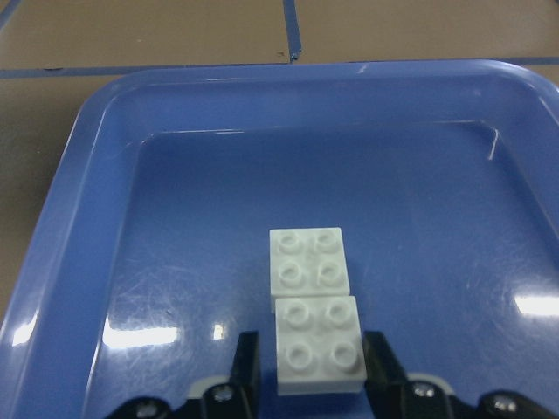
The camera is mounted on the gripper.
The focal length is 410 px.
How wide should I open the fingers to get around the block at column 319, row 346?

3.2 cm

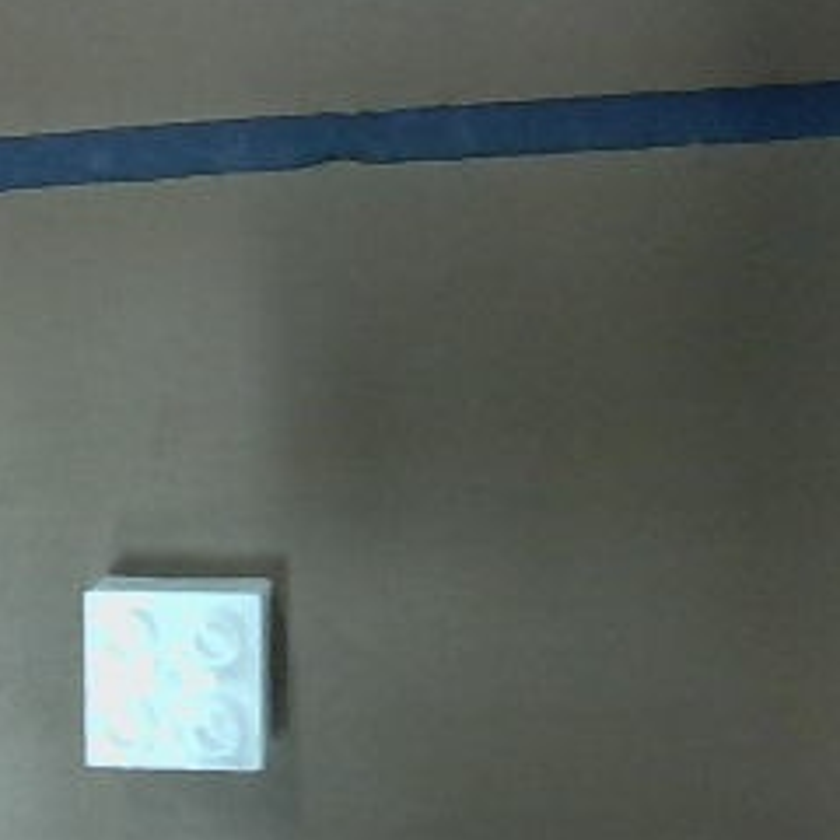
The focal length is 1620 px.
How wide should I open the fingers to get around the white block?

3.2 cm

